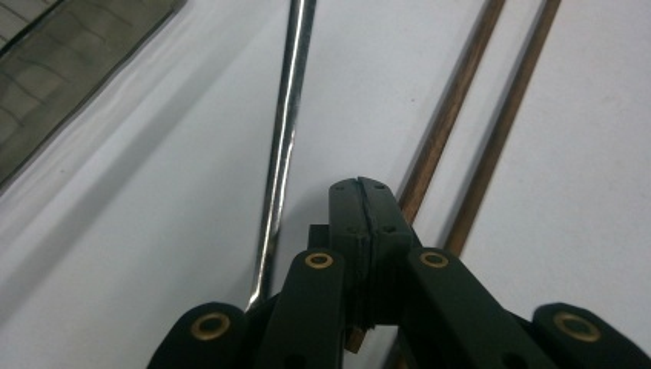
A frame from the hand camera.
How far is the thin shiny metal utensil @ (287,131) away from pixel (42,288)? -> 9.4 cm
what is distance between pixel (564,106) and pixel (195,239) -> 14.5 cm
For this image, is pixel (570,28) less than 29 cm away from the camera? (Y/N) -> Y
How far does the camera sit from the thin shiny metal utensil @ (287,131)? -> 12.1 cm
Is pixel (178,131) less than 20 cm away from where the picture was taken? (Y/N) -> Y
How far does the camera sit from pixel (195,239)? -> 11.1 cm
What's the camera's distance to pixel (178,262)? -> 10.9 cm
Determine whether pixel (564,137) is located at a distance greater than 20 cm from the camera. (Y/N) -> N
